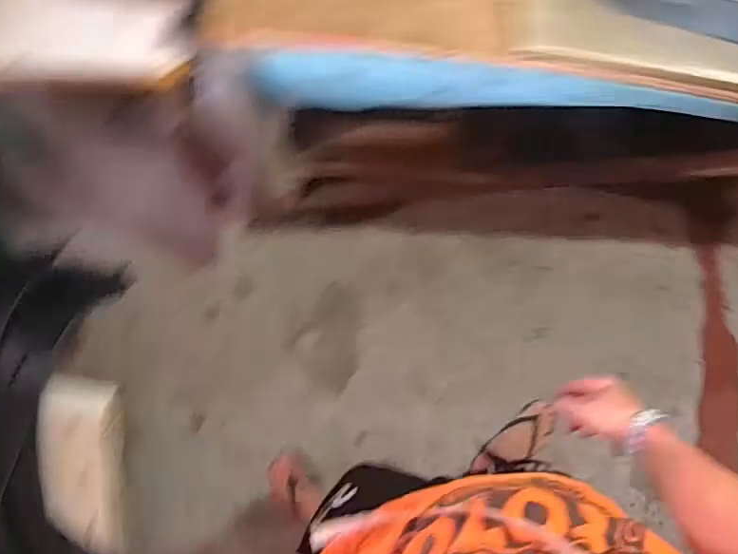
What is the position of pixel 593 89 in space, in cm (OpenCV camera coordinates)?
(27.5, -23.4, 66.2)

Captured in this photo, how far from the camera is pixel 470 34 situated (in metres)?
0.64

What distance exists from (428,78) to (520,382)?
2.935 ft

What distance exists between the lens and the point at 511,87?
695mm

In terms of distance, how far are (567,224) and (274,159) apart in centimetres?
76.3

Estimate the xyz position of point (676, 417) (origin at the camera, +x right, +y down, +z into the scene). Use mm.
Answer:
(802, 402, 1385)

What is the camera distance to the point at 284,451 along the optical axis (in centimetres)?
133.5

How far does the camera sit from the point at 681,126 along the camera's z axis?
3.531 ft

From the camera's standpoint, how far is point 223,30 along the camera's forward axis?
0.63 meters

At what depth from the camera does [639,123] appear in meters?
1.04

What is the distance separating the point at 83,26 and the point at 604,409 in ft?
2.60

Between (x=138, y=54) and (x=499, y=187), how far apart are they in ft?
2.79

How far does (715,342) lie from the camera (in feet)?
4.78

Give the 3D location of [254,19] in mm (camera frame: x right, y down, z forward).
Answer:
(-146, -289, 625)

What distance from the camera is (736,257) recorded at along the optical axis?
1.46 metres

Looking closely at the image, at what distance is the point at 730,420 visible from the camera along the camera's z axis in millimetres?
1412
